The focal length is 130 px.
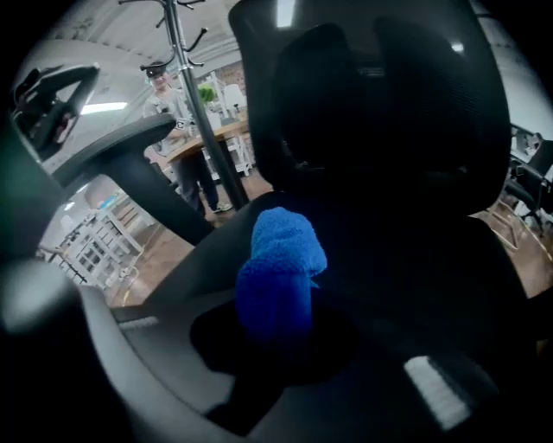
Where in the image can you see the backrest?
(389, 112)

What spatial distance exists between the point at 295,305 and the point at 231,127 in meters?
0.673

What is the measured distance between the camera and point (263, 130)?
21.9 cm

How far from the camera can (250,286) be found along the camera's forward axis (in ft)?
0.210

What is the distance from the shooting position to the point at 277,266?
0.211 ft

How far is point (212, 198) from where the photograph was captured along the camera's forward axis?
1.408 m

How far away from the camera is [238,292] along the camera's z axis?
6.7 centimetres

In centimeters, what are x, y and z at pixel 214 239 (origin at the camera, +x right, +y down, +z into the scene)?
(-10.3, 3.1, 19.9)

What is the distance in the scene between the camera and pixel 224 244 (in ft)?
0.609

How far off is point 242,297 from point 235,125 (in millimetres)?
658

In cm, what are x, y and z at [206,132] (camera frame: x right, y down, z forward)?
(-24.9, -30.1, 36.7)

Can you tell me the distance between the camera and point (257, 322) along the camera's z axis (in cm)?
6.1

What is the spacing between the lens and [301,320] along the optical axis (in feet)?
0.198

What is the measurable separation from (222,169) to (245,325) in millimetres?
507
